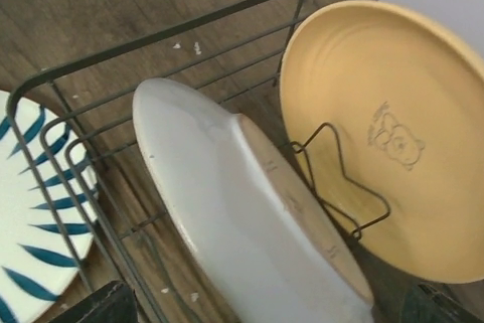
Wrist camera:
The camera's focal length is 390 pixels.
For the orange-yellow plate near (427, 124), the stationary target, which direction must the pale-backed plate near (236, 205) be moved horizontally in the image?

Right

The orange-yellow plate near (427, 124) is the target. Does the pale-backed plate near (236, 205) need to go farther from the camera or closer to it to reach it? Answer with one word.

Farther

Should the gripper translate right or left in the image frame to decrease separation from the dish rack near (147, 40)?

Left

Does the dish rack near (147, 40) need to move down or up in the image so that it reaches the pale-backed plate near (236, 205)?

Down

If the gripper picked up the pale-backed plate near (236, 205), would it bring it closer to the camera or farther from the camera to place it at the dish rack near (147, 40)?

Farther

